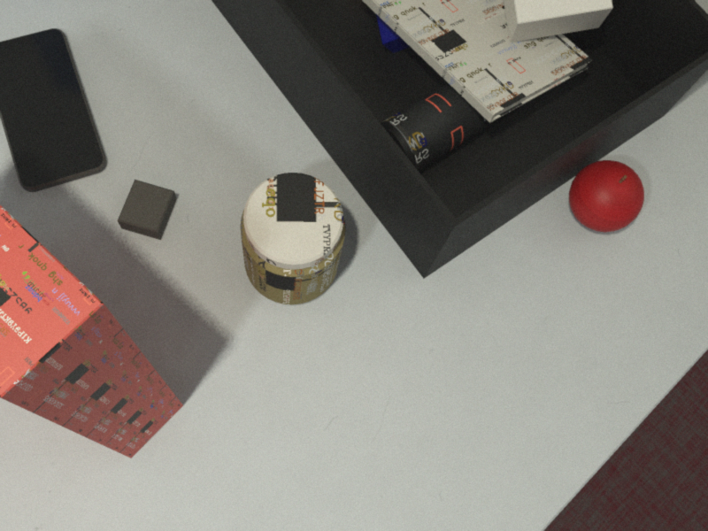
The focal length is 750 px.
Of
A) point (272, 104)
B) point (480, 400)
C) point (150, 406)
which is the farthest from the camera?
point (272, 104)

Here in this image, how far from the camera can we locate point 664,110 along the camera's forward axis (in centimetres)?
69.9

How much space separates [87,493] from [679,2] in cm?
62.7

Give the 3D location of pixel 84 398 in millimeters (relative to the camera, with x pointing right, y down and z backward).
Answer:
(-141, 70, -390)

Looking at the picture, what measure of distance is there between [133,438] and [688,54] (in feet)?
1.85

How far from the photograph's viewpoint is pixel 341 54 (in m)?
0.71

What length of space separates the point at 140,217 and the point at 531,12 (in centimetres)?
36.6

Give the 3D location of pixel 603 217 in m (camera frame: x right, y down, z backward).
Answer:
(0.213, -0.041, -0.640)

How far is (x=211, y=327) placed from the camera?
2.031 ft

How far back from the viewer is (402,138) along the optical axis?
633 mm

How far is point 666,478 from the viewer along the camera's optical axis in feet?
4.65

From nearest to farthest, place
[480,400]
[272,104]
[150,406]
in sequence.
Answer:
[150,406] < [480,400] < [272,104]

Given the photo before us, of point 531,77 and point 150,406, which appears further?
point 531,77

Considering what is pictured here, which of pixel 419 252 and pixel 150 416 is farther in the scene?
pixel 419 252

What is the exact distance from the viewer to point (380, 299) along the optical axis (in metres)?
0.64

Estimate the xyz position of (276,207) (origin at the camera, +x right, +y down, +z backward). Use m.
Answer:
(-0.057, -0.043, -0.550)

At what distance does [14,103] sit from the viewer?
2.163 feet

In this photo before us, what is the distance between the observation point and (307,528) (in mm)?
575

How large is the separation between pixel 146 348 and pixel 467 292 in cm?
27.5

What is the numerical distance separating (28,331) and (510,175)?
48.1cm

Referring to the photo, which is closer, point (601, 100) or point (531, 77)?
point (531, 77)

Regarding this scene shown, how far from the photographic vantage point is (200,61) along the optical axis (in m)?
0.70

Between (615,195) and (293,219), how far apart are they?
0.28m
